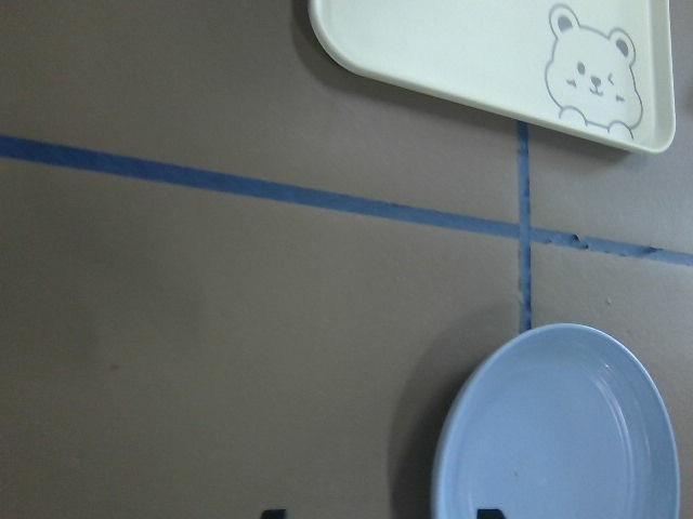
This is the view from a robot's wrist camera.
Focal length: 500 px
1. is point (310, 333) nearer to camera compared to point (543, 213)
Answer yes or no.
Yes.
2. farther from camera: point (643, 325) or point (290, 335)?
point (643, 325)
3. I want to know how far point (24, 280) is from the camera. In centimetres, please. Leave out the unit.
22.2
